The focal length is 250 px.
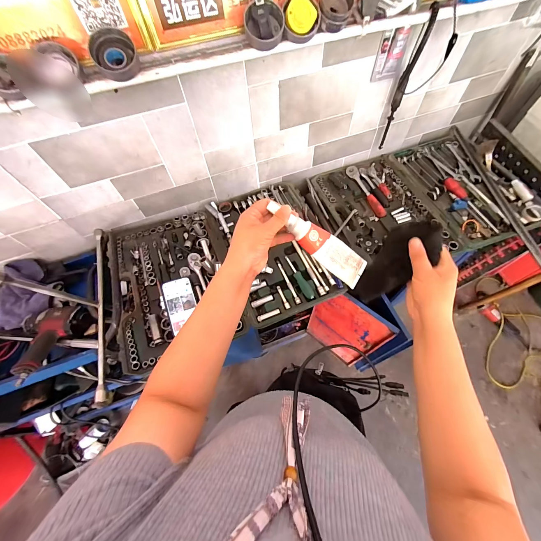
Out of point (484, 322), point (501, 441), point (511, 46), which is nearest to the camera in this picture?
point (511, 46)

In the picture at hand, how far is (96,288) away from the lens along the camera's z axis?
2.350 feet

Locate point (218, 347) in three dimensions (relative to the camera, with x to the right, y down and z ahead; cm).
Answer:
(-7.2, 10.7, 34.2)

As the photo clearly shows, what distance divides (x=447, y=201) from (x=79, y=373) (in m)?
1.275

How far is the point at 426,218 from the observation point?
0.813 meters

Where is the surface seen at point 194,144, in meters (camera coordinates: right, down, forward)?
(-0.209, -0.344, 0.679)

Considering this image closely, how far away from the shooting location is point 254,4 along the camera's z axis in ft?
1.607

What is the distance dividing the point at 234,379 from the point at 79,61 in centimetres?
133.3

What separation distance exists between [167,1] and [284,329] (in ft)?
3.945

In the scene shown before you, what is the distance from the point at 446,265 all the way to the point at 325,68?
2.004ft

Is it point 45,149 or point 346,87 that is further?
point 346,87

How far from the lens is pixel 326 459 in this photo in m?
0.260

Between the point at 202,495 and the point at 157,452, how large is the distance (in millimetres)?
66

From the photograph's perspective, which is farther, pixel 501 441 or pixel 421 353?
pixel 501 441

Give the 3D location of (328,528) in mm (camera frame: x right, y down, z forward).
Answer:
(47, 210, 202)

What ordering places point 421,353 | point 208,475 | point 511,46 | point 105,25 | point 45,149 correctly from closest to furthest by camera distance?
point 208,475, point 421,353, point 105,25, point 45,149, point 511,46

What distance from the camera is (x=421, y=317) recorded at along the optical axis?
0.354 m

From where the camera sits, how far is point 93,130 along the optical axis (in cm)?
55.6

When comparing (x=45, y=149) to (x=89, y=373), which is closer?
(x=45, y=149)

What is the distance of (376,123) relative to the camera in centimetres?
84.5

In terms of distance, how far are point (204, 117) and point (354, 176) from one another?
561 millimetres

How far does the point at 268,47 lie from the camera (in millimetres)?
523

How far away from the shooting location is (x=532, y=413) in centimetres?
114.5
